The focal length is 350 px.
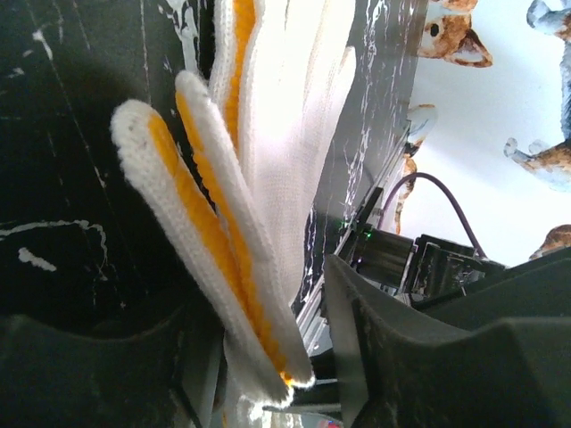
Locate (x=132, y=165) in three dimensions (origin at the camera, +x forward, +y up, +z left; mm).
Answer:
(78, 12, 33)

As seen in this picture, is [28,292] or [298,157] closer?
[28,292]

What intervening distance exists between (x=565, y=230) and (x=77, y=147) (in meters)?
0.742

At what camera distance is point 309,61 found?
151mm

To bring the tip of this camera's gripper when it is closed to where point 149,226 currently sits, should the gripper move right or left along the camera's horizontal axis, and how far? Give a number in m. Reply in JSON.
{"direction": "left", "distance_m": 0.040}

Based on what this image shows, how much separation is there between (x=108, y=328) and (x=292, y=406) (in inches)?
3.36

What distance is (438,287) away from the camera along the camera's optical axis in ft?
1.176

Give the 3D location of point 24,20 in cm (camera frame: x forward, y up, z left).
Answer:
(6.6, 3.8, 4.8)

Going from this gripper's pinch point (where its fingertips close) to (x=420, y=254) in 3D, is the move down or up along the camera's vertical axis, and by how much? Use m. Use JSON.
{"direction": "down", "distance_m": 0.023}

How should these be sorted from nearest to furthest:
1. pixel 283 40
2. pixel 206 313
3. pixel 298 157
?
1. pixel 206 313
2. pixel 283 40
3. pixel 298 157

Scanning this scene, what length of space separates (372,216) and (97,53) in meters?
0.407

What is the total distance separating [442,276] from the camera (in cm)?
35.7

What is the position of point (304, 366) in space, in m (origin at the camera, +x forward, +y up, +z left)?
(0.111, -0.047, -0.008)

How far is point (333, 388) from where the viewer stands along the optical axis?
0.126 m

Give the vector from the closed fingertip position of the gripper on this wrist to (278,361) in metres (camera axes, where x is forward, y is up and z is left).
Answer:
(-0.043, -0.025, -0.001)

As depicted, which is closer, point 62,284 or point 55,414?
point 55,414

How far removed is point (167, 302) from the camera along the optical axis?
9.0 cm

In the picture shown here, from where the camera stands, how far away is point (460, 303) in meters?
0.134

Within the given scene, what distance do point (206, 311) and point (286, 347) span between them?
1.03 inches

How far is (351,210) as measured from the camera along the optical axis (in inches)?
14.92

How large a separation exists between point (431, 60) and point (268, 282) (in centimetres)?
58.2

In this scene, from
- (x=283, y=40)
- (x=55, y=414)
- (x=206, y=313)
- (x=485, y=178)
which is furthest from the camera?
(x=485, y=178)

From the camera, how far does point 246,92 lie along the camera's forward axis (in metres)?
0.107

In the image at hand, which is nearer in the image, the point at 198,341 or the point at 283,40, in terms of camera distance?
the point at 198,341

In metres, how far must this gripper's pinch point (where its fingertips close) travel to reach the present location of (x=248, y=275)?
0.054

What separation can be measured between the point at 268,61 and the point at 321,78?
58mm

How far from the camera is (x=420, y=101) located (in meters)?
0.593
